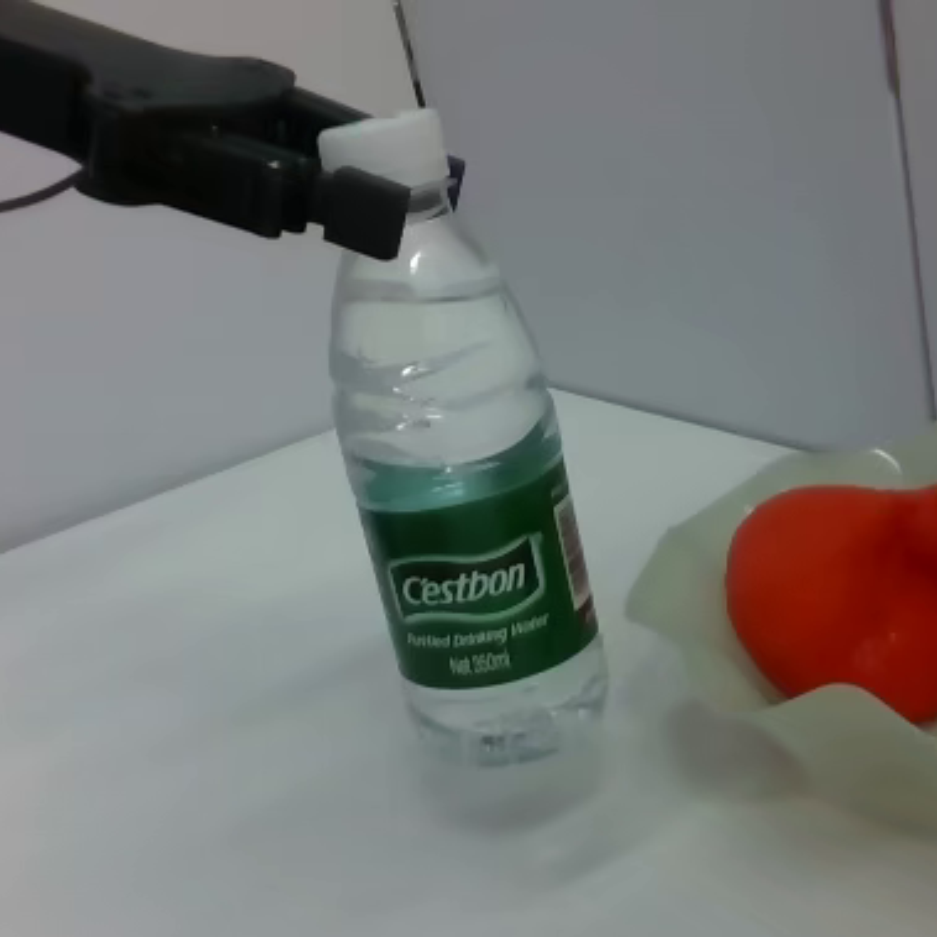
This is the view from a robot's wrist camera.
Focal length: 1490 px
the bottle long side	8.0 inches.
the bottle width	2.5 inches.
